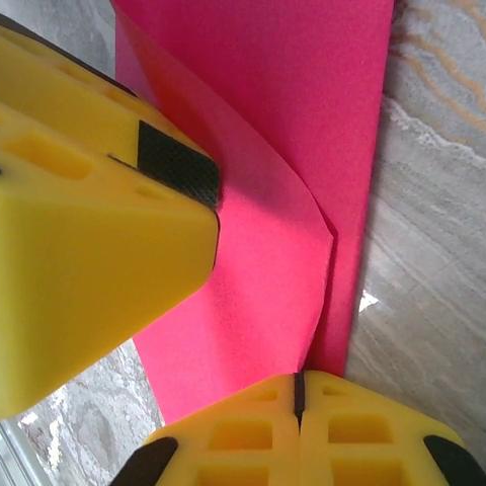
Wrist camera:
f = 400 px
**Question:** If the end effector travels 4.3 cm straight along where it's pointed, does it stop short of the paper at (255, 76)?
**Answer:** no

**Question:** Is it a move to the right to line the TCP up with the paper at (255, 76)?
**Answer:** no

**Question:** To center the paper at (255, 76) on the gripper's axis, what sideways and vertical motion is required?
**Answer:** 1.0 cm left; 6.8 cm up

